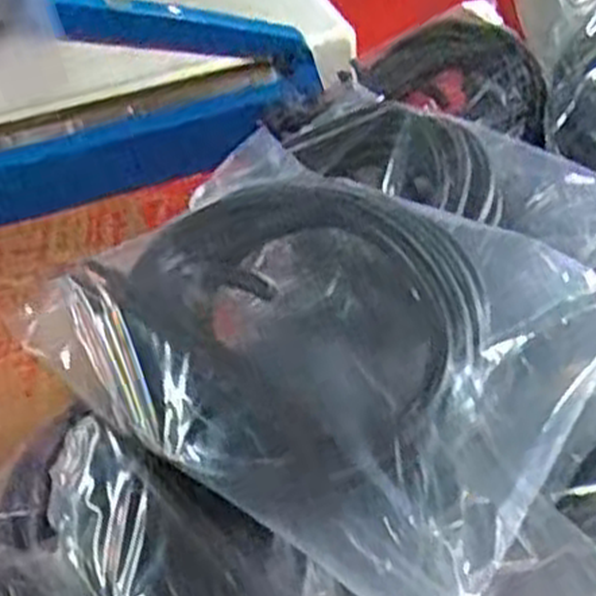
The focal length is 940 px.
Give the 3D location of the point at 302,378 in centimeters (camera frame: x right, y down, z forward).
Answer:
(0.3, 4.9, 57.6)

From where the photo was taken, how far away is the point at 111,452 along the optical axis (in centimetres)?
58.5

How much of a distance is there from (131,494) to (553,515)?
253 millimetres

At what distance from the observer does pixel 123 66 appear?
98.8 cm

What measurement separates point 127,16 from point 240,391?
0.492m

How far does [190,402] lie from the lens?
56.1cm

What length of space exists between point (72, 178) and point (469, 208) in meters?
0.487

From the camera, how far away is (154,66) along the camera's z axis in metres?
1.004

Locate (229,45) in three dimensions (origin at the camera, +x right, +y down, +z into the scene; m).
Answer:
(-0.072, -0.267, 1.010)

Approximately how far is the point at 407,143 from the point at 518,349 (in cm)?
25.3

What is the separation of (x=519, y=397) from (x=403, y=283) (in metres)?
0.152

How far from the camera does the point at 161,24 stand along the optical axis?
3.121 ft

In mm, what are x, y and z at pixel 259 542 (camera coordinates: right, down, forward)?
(-22, 141, 536)

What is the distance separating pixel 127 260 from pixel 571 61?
440mm

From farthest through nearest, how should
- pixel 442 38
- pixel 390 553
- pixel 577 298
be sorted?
pixel 442 38, pixel 577 298, pixel 390 553

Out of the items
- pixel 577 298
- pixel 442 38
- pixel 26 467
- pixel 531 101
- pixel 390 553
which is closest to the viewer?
pixel 390 553

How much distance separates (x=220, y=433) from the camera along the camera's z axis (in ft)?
1.840

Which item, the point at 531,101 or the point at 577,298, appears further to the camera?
the point at 531,101

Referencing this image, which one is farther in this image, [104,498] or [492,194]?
[492,194]

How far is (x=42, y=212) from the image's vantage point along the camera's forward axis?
103.0cm

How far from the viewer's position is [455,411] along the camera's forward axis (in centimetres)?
53.6

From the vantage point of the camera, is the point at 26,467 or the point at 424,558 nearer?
the point at 424,558

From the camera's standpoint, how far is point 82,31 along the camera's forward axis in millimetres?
925
